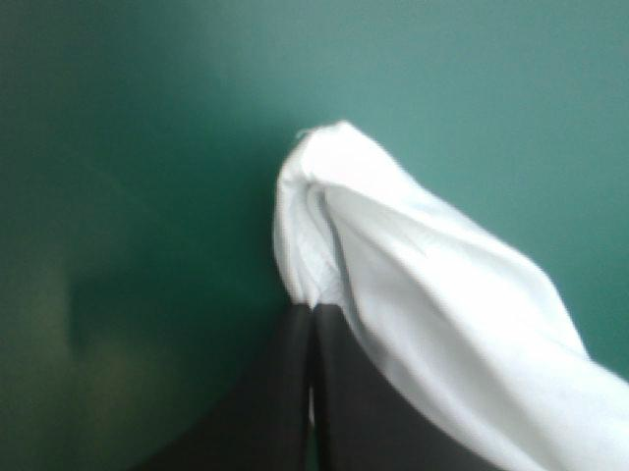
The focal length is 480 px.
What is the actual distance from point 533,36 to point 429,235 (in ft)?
0.18

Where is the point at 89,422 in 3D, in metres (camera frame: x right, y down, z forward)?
(-0.054, 0.052, 0.121)

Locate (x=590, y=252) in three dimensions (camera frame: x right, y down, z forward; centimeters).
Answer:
(7.1, 1.1, 12.5)

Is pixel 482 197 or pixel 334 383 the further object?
pixel 482 197

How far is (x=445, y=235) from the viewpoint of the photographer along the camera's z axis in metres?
0.12

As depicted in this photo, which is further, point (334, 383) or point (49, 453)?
point (49, 453)

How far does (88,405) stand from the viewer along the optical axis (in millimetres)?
120

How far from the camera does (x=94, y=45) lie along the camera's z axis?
0.358 ft

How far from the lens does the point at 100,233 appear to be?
4.54 inches

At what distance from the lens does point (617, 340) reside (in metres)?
0.13

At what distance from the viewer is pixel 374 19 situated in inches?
4.47

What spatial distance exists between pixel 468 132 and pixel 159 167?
75 mm

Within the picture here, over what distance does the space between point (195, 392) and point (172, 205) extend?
1.88 inches

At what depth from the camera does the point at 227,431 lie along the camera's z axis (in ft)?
0.22

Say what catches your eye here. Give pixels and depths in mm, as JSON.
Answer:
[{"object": "T-shirt", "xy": [412, 294], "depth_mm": 116}]

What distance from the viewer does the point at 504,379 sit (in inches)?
4.54
